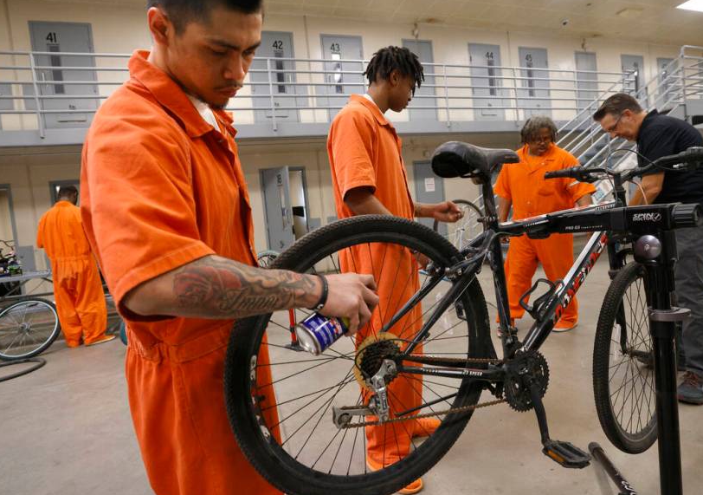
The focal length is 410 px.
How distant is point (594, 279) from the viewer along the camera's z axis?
4.70 meters

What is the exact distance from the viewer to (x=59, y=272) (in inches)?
152

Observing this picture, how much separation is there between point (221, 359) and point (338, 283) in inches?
11.5

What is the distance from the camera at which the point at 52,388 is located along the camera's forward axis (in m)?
2.80

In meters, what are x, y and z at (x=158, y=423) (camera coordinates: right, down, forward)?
(-0.37, 0.34, 0.78)

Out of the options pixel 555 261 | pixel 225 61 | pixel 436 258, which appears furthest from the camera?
pixel 555 261

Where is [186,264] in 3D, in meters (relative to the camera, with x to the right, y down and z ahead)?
(-0.21, 0.02, 0.53)

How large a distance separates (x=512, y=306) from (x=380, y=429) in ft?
6.28

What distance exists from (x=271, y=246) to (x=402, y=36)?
15.6 ft

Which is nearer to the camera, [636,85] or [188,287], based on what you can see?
[188,287]

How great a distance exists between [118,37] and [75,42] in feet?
1.98

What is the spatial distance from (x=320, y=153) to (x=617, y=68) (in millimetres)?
7541

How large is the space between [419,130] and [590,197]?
4.53 metres

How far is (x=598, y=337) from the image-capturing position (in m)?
1.40

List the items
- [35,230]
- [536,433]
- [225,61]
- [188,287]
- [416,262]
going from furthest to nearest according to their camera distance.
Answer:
[35,230] > [536,433] > [416,262] > [225,61] > [188,287]

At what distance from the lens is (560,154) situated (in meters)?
2.88

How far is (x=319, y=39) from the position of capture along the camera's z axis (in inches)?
296

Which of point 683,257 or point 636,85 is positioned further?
point 636,85

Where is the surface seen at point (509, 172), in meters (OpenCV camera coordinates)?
(1.17, -0.56, 3.07)

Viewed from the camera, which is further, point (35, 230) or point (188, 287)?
point (35, 230)

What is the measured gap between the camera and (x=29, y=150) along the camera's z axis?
6024 mm

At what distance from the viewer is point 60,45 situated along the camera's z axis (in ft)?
20.7

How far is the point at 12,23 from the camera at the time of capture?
19.9 feet
